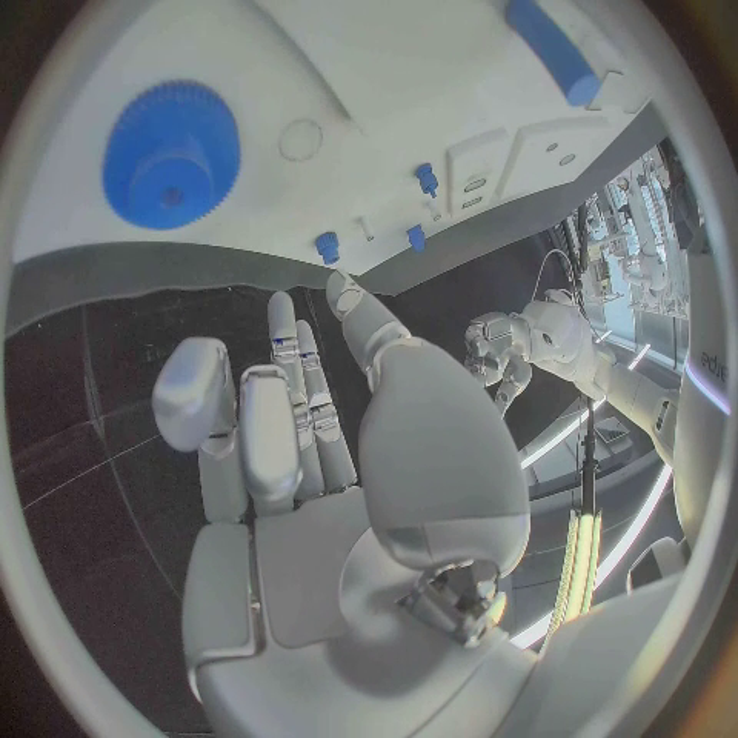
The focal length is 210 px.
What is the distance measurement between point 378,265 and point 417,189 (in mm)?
183

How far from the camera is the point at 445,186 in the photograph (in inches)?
6.34

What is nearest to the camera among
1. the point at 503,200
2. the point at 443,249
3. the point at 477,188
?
the point at 477,188

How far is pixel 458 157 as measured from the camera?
0.373 ft

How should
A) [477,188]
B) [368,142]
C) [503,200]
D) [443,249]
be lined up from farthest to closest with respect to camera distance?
[443,249] → [503,200] → [477,188] → [368,142]

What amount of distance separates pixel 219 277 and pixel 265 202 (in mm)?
89

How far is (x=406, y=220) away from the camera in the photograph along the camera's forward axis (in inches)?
8.36

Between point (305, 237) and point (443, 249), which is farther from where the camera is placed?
point (443, 249)

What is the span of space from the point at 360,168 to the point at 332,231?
71mm

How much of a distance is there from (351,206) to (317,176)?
52 mm

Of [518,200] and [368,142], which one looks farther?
[518,200]

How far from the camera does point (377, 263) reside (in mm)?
329

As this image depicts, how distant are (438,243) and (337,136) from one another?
11.97 inches

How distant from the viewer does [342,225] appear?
0.17 metres

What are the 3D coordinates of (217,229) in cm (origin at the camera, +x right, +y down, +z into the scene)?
(-9.6, -7.3, 10.5)

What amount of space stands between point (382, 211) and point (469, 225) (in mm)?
199

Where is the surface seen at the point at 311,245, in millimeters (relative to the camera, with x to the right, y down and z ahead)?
(-51, -97, 186)

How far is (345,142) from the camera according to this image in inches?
3.50

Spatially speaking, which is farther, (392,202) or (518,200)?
(518,200)

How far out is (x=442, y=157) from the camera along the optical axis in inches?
4.75

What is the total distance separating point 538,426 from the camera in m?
1.08

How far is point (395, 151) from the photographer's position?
4.19 inches

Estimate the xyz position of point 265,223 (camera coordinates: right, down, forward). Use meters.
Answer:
(-0.071, -0.084, 0.126)
